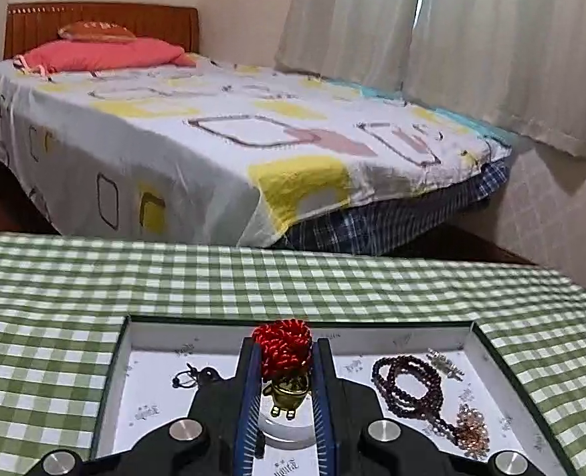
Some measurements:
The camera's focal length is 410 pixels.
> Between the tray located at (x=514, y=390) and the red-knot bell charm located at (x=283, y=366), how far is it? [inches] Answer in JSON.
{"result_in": 11.2}
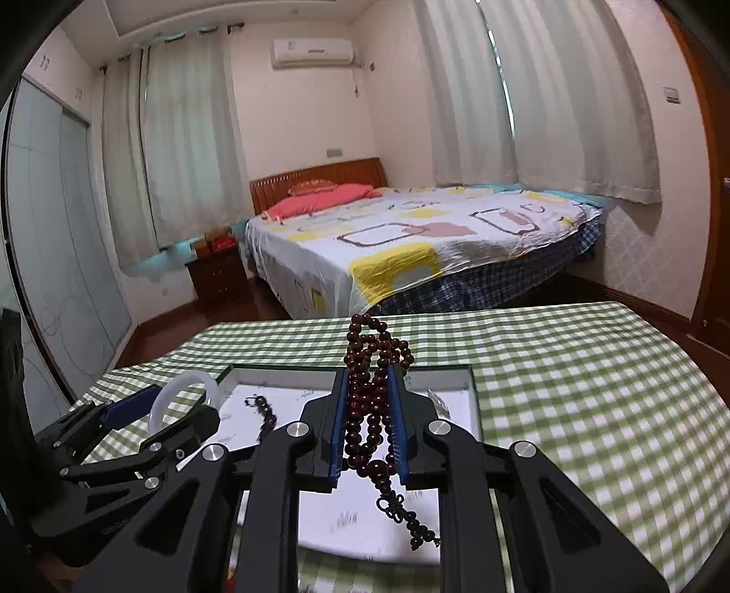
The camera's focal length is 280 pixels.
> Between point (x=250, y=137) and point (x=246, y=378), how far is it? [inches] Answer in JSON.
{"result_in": 98.8}
